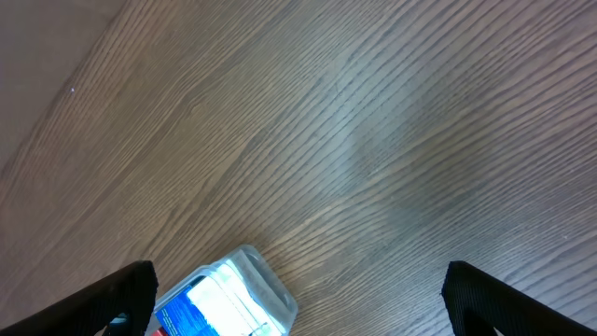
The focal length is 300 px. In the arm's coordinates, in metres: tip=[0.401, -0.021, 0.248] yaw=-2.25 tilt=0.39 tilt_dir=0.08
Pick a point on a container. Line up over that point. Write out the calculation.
Container: at (230, 300)
Spot straight below the gripper: (359, 166)
Gap right in the image: about -0.140 m
Gap up in the image: about -0.162 m
Image right, in the arm's axes = (cos(yaw), sin(yaw)) = (cos(-2.25), sin(-2.25)) = (-0.628, -0.778)
Image up, in the arm's axes = (-sin(yaw), cos(yaw)) = (0.778, -0.628)
Move = gap right * image right + gap up * image up = -0.140 * (-0.628, -0.778) + (-0.162) * (0.778, -0.628) = (-0.038, 0.211) m
Goal = tip + move = (0.401, -0.021) + (-0.038, 0.211) = (0.363, 0.190) m
Length of the move = sqrt((-0.038)^2 + 0.211^2) = 0.214 m
Already lined up (within 0.02 m)? 0.214 >= 0.02, so no
